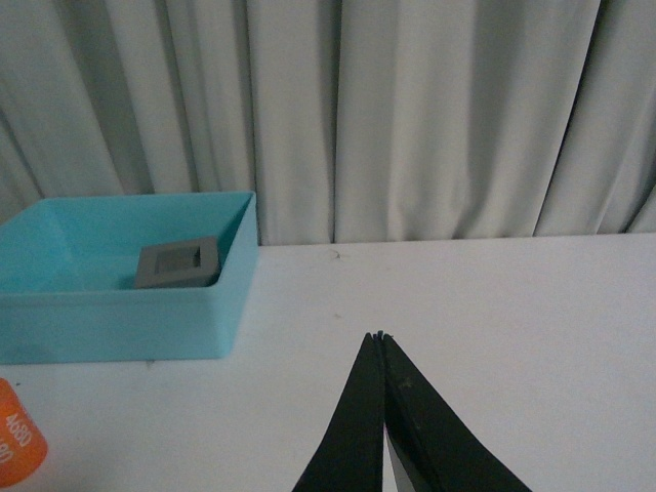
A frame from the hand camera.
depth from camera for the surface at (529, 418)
I'd say 15.1 in.
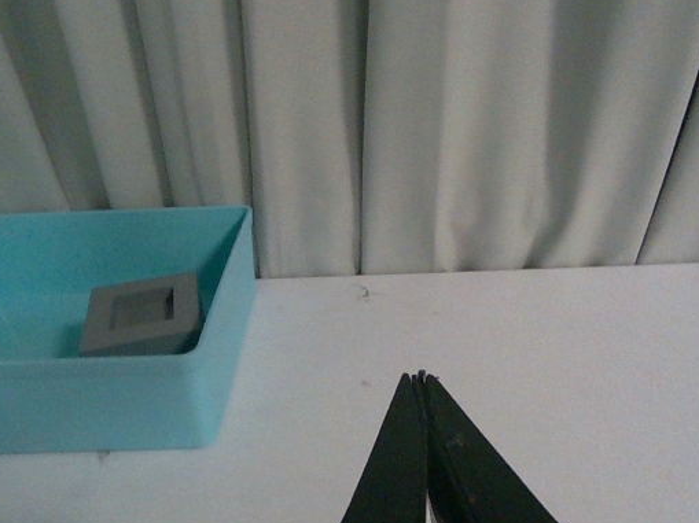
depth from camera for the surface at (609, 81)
I'd say 20.0 in.
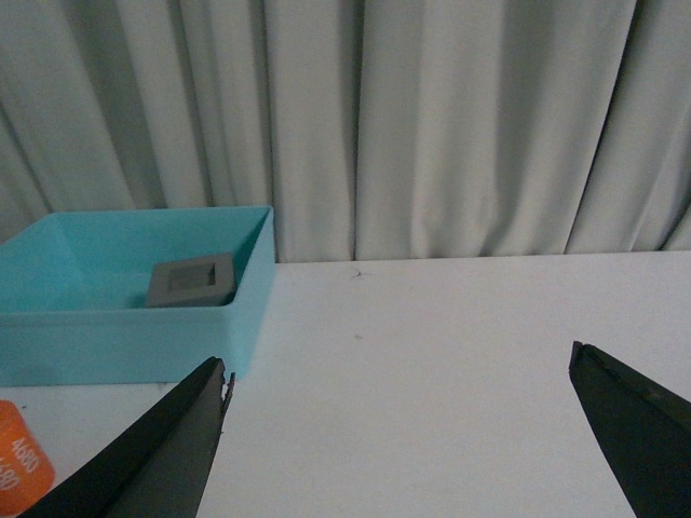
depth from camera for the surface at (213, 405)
I'd say 3.6 in.
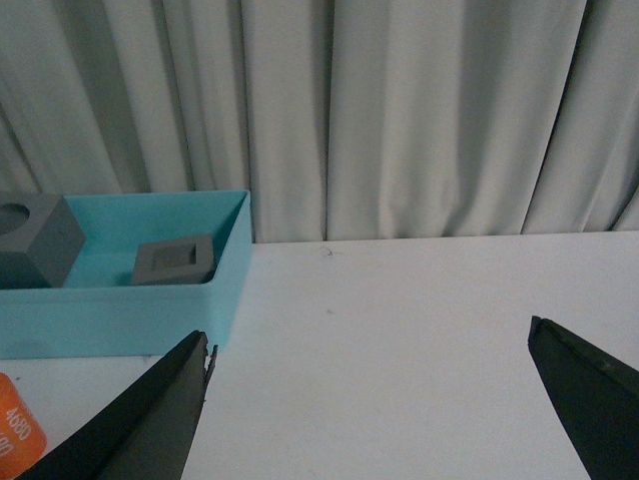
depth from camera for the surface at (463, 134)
I'd say 22.8 in.
